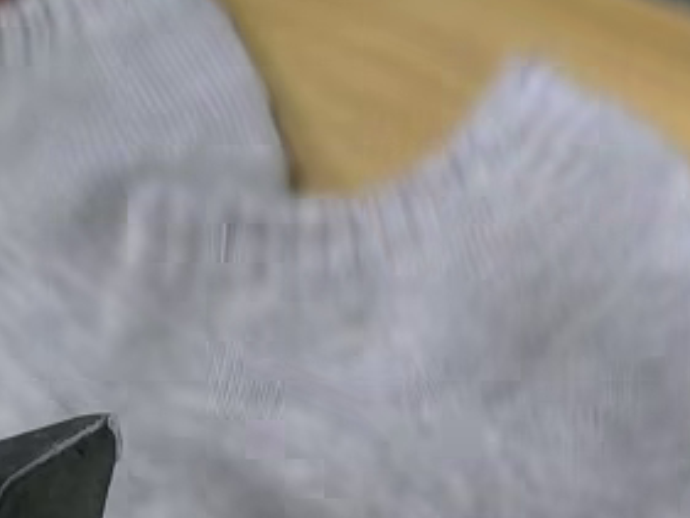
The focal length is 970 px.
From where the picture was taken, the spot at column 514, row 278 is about 141 millimetres away.
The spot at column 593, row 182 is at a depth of 144 millimetres.
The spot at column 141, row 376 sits 142 millimetres from the camera.
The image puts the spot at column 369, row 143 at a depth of 160 millimetres.
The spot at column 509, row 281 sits 141 millimetres from the camera.
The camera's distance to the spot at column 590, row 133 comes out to 147 millimetres.
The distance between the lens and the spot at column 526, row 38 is 164 millimetres.
